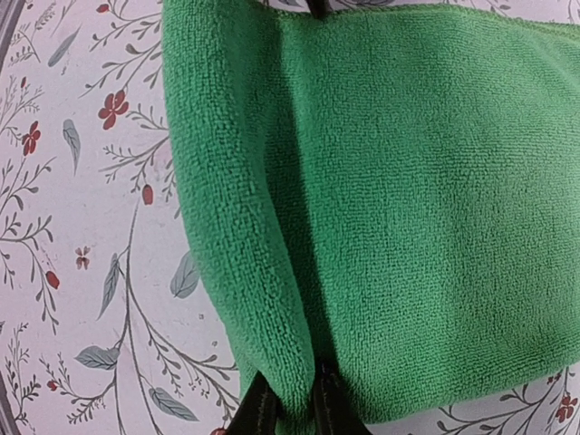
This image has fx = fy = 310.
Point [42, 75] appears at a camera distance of 130 mm.
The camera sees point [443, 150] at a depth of 90 mm.
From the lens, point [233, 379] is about 106 mm away.
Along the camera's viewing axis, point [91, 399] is 110 mm out.
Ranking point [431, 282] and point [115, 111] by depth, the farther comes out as point [115, 111].
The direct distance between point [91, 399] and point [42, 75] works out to 182 mm.
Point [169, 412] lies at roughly 107 mm from the camera.
